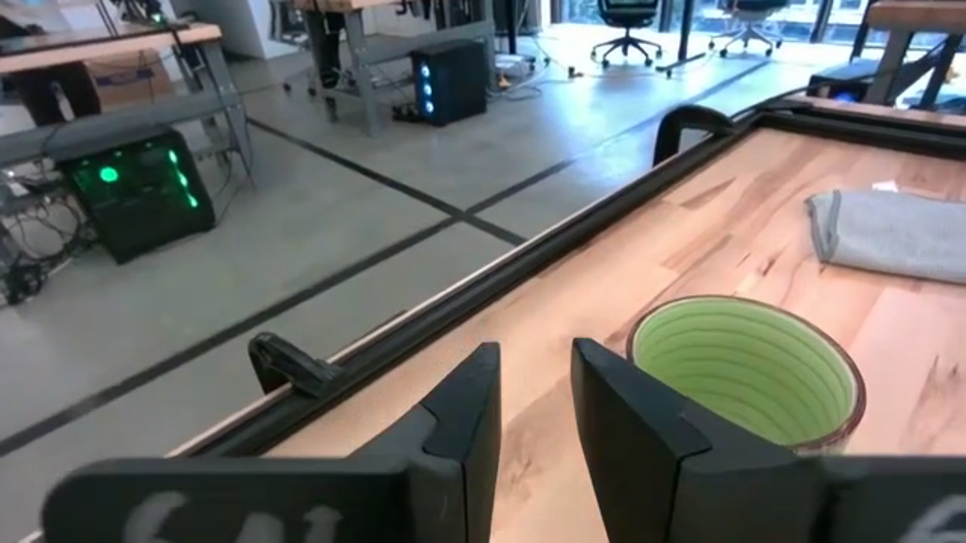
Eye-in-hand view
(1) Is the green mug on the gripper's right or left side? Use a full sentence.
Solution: Relative to my fingers, the green mug is on my right.
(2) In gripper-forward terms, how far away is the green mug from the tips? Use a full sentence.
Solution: Measured along the approach axis, the fingertips are short of the green mug by 4.4 inches.
